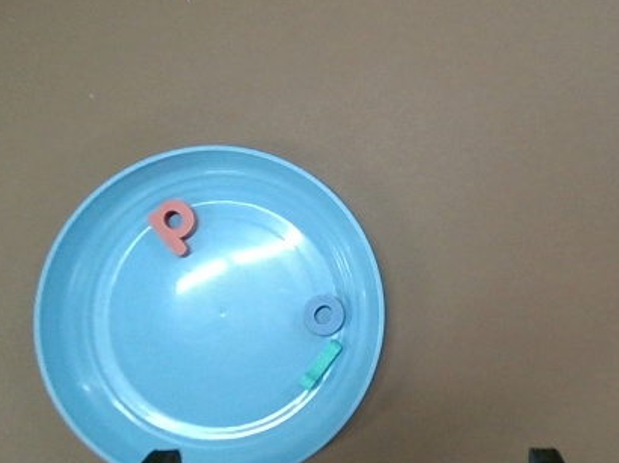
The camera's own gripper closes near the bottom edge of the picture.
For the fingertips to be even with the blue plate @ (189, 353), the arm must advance 7 inches.
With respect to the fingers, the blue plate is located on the left.
